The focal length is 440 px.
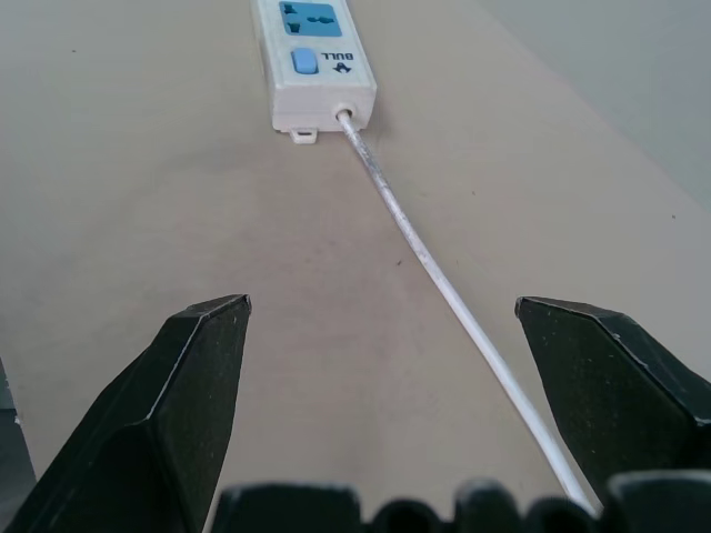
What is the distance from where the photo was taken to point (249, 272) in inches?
8.75

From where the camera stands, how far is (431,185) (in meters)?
0.28

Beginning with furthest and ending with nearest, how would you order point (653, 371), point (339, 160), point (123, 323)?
point (339, 160) > point (123, 323) > point (653, 371)

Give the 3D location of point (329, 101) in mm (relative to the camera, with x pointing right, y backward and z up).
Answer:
(-12, -255, 96)

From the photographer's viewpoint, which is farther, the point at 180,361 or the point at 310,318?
the point at 310,318

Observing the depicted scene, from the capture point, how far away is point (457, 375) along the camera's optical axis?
0.21 m

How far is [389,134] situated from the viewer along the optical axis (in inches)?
11.69

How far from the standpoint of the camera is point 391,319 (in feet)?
0.74

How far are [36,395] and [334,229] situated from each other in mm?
156

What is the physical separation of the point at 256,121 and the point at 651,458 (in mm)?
267

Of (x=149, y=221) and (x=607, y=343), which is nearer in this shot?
(x=607, y=343)

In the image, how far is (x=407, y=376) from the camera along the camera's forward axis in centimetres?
20.9

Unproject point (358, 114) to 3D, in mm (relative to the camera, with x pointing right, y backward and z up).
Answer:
(5, -268, 92)

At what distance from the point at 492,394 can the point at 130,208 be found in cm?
20.6

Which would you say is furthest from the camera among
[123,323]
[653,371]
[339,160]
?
[339,160]

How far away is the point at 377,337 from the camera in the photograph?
0.22 m

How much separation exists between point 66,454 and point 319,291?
0.17m

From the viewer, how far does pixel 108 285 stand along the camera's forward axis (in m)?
0.20

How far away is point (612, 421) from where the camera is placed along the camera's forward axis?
7.0cm

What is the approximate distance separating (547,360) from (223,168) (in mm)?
213

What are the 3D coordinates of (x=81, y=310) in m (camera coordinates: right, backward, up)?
(-0.120, -0.195, -0.020)

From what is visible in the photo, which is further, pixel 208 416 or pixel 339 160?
pixel 339 160

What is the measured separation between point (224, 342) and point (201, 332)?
13mm
